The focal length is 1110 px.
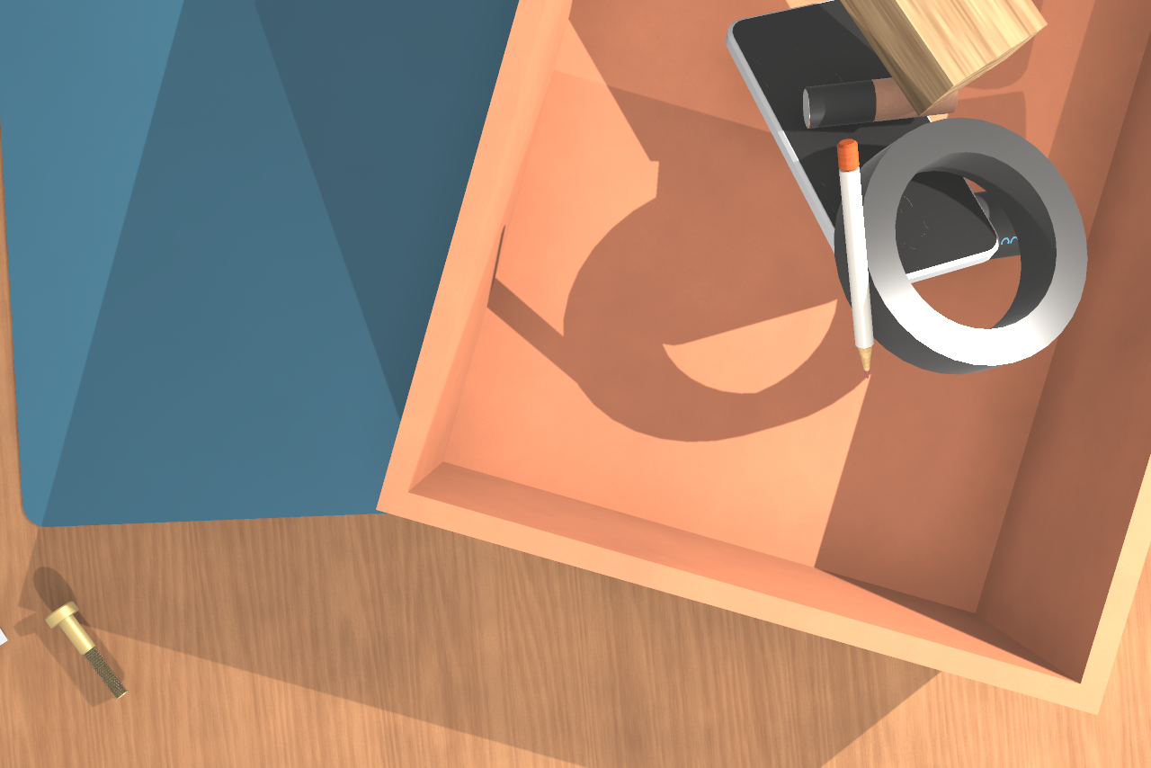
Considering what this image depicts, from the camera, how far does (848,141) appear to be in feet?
1.371

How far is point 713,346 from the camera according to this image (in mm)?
555

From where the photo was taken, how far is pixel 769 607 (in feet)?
1.449

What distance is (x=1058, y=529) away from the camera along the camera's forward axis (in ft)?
1.631

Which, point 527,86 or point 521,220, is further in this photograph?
point 521,220

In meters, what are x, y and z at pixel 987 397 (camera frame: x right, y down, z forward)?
(0.207, 0.007, 0.556)

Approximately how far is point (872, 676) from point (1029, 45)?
32.6 cm

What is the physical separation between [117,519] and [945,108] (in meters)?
0.446

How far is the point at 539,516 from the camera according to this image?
0.473 metres

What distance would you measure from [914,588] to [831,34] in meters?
0.277

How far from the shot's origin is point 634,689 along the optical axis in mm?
565

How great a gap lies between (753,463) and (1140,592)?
0.209 meters

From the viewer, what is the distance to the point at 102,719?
1.856 ft

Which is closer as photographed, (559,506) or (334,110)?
(559,506)

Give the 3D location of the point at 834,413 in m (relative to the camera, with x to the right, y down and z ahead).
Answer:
(0.130, 0.015, 0.556)

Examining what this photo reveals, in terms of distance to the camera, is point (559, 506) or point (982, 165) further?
point (559, 506)

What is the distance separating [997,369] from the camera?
55.5 centimetres
